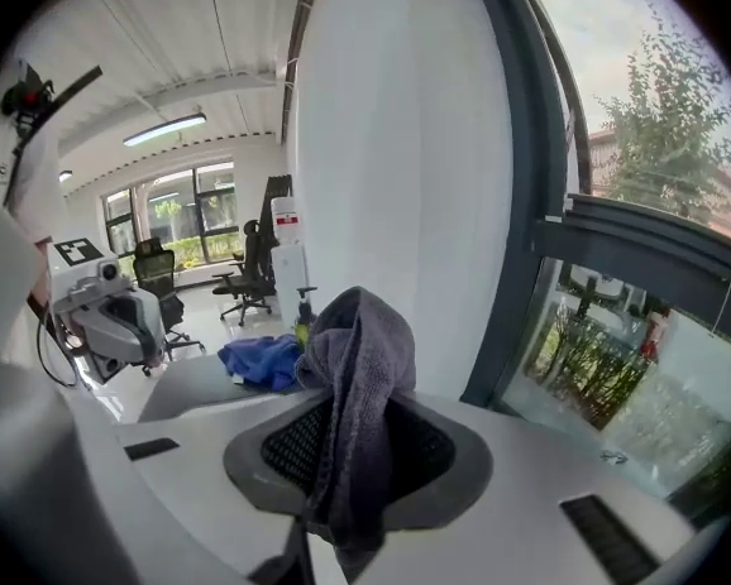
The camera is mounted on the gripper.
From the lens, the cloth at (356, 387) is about 8.8 centimeters away.
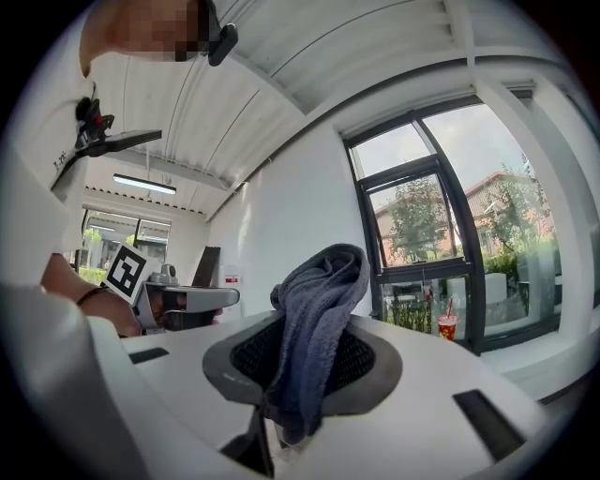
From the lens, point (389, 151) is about 113.8 centimeters away.
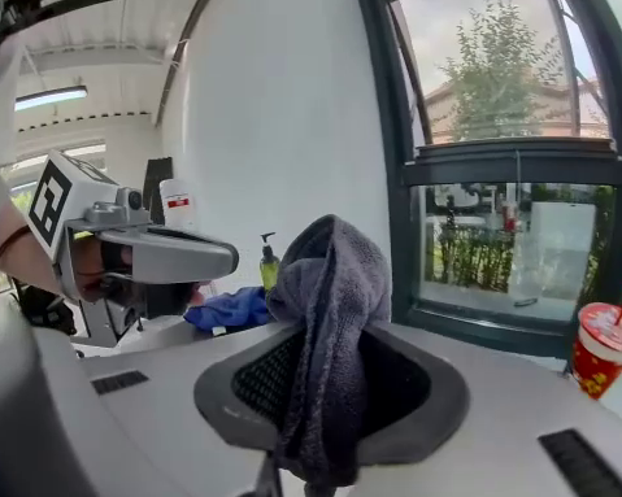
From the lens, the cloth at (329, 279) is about 10.2 centimeters away.
